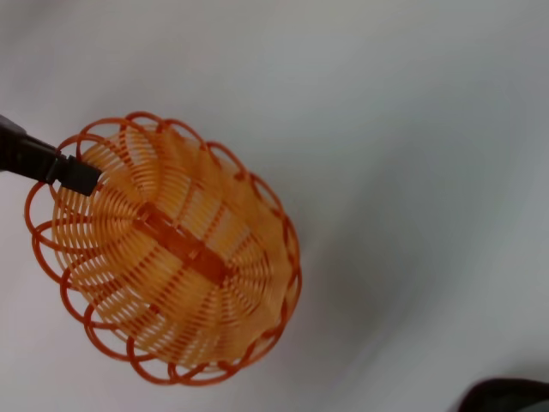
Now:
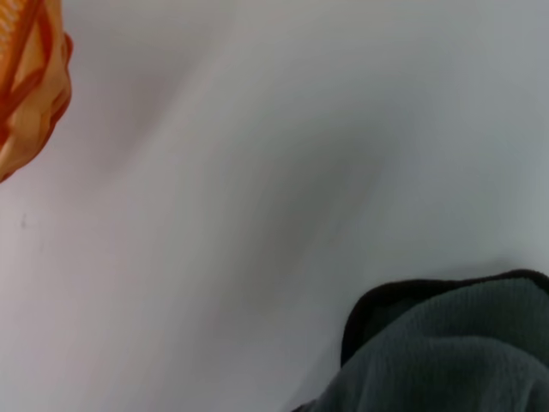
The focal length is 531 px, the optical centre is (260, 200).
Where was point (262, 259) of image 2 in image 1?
[396, 341]
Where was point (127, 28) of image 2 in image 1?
[300, 154]
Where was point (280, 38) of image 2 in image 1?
[419, 170]
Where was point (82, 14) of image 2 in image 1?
[267, 141]
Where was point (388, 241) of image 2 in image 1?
[497, 338]
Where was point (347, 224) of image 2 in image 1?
[465, 321]
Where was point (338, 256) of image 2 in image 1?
[457, 345]
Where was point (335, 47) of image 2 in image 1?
[463, 181]
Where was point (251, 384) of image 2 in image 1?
out of view
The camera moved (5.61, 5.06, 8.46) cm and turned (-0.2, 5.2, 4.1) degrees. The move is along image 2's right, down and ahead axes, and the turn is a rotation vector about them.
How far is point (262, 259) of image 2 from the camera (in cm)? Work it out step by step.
Same point in image 1: (396, 341)
Lens distortion: small
Without the rotation = (396, 341) rotated by (0.2, -5.2, -4.1) degrees = (355, 328)
Parallax in x = 355 − 262 = 93 px
Pixels from centre = 355 − 260 = 95 px
Depth = (focal length × move right − pixels from centre × move ahead) / parallax = (531 × 5.61 − 95 × 8.46) / 93 = (2978.91 − 803.7) / 93 = 2175.21 / 93 = 23.4 cm
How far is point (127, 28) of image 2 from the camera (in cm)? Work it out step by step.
Same point in image 1: (300, 154)
Lens distortion: small
Without the rotation = (300, 154) rotated by (0.2, -5.2, -4.1) degrees = (248, 151)
Parallax in y = 151 − 28 = 123 px
Pixels from centre = 151 − 200 = -49 px
Depth = (focal length × move down − pixels from centre × move ahead) / parallax = (531 × 5.06 − (-49) × 8.46) / 123 = (2686.86 − (-414.54)) / 123 = 3101.4 / 123 = 25.2 cm
